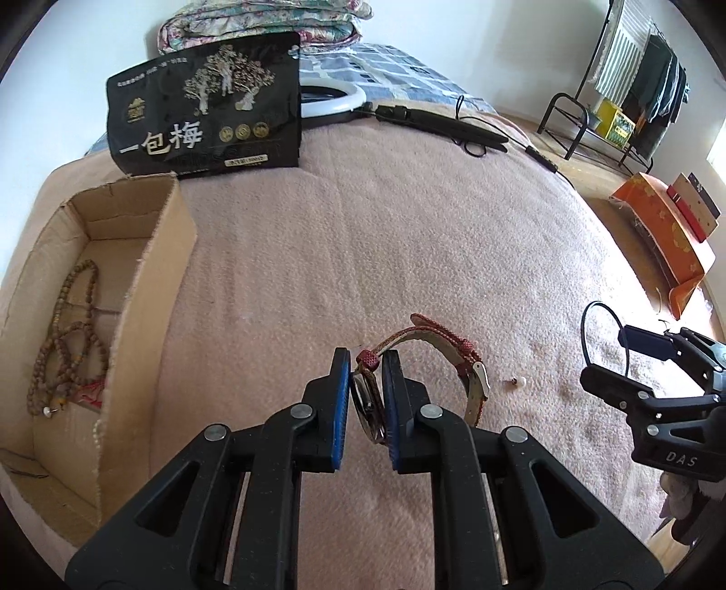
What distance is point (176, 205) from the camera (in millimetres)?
157

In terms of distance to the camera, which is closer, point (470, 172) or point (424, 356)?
point (424, 356)

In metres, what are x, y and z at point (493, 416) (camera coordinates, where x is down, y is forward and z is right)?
(0.088, 0.159, 0.087)

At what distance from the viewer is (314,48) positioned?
2.315 feet

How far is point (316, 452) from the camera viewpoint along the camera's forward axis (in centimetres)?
6.5

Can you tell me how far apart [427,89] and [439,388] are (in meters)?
0.68

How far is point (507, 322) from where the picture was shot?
0.20 meters

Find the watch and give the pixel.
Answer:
[436,359]

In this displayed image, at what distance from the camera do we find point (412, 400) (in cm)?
9.0

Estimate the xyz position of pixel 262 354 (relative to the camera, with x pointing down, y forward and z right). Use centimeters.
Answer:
(4.3, 16.7, -6.5)

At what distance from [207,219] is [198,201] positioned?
0.112ft

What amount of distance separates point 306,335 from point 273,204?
0.13 meters

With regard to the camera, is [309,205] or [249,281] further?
[309,205]

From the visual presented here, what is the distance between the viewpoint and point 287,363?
166 millimetres

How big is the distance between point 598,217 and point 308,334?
1.46 m

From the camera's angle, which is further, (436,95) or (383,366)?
(436,95)

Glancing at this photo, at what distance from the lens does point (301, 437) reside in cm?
6.9

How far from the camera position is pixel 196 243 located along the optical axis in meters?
0.21
